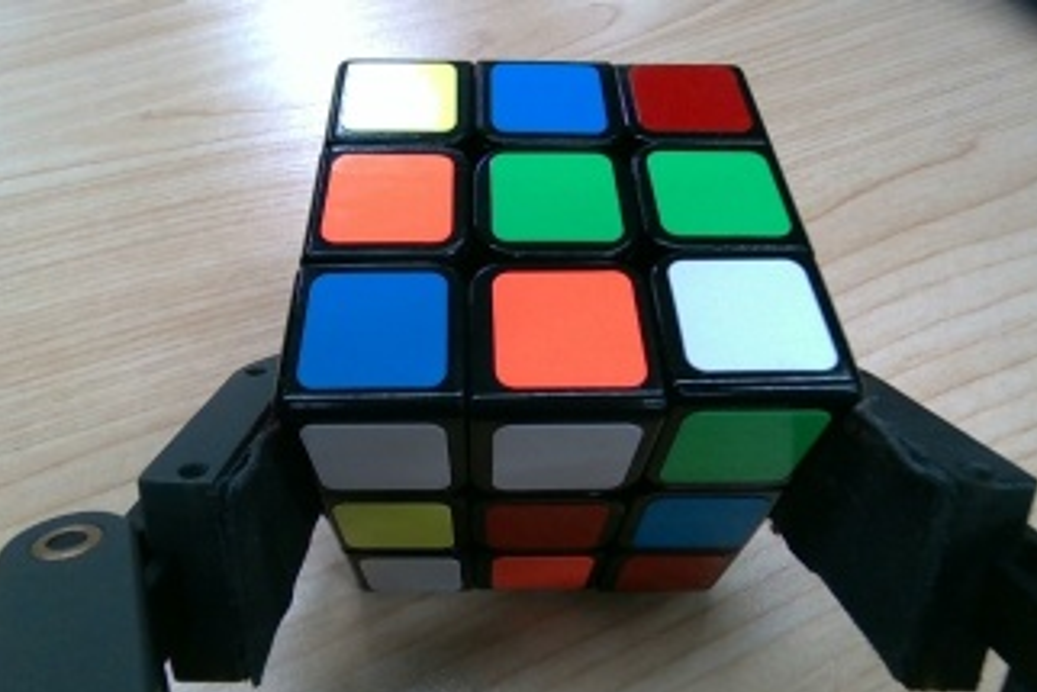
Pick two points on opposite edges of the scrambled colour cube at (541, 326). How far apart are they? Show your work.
Physical span ≈ 5.4 cm
Edge pixels: (288, 326), (835, 326)
Span in pixels = 835 − 288 = 547 px
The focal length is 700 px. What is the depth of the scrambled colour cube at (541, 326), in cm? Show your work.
Distance = focal length × physical span ÷ span in pixels = 700 × 5.4 ÷ 547 = 6.9 cm
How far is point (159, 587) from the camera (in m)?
0.064
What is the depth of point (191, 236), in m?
0.158
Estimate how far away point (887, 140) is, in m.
0.175
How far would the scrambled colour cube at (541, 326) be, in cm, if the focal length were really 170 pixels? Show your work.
Distance = focal length × physical span ÷ span in pixels = 170 × 5.4 ÷ 547 = 1.7 cm
